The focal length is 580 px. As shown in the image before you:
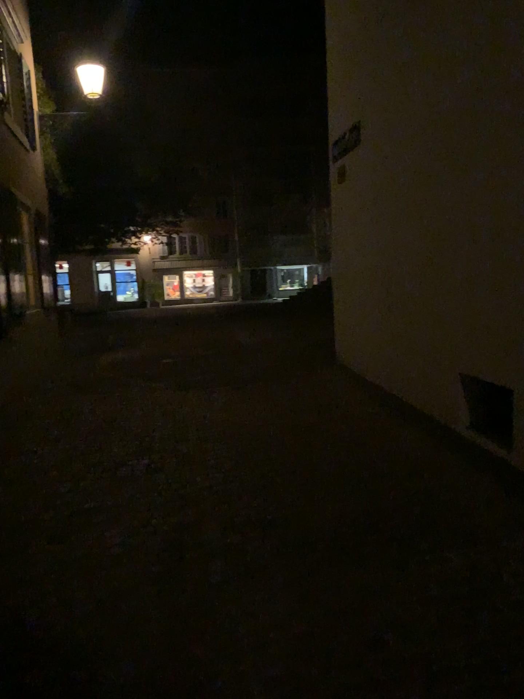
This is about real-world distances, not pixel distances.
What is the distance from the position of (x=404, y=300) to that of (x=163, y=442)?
2.22 m

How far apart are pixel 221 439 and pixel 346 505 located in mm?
1529

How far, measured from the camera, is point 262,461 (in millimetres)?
4039

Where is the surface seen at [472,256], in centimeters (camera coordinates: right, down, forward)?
(130, -52, 357)

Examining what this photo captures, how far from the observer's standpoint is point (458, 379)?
3.79 m

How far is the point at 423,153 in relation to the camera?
414 centimetres

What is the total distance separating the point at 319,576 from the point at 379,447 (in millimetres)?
1701

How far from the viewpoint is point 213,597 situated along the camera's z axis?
2.45m

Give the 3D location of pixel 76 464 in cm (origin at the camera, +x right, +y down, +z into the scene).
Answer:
(-130, 86, 410)

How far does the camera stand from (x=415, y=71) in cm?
418

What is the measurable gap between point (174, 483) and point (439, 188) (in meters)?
2.63

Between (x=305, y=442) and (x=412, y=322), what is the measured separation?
49.2 inches

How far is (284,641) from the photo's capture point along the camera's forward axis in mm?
2152

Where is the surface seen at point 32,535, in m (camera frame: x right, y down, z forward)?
(-1.20, 1.02, 3.06)

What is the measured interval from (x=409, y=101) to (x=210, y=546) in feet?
11.2

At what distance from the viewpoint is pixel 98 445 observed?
14.8 ft

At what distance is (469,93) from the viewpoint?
11.4 ft

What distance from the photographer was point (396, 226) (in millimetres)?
4766
